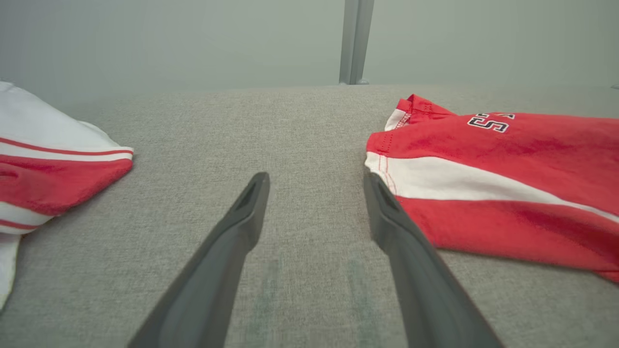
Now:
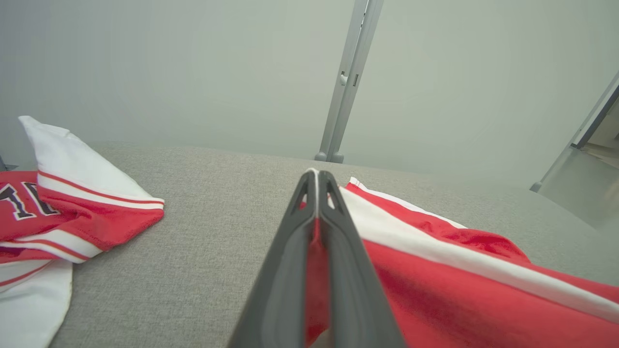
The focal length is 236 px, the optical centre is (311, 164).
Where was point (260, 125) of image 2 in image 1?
[266, 62]
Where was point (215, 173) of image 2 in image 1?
[201, 112]
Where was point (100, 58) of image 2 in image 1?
[78, 17]
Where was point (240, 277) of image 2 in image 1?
hidden
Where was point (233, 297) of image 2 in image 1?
hidden
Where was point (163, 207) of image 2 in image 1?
[132, 156]
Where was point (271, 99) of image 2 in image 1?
[272, 25]
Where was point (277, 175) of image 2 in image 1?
[278, 104]
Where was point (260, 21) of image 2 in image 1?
out of view
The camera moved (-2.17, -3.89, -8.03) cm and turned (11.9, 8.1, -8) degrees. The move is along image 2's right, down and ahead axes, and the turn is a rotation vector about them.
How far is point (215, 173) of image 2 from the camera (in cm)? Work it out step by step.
In image 1: (201, 112)
Lens distortion: small
Without the rotation = (201, 112) rotated by (-11.9, -8.1, 8) degrees = (167, 142)
Parallax in x = 167 - 215 = -48 px
Pixels from centre = 167 - 311 = -144 px
Depth = (focal length · move right - pixels from centre · move ahead) / parallax = (236 · (-2.17) - (-144) · (-8.03)) / (-48) = (-512.12 - 1156.32) / (-48) = -1668.44 / (-48) = 34.8 cm
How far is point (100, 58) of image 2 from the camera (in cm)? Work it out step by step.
In image 1: (78, 17)
Lens distortion: too large to triangulate
Depth by eye ≈ 56.3 cm
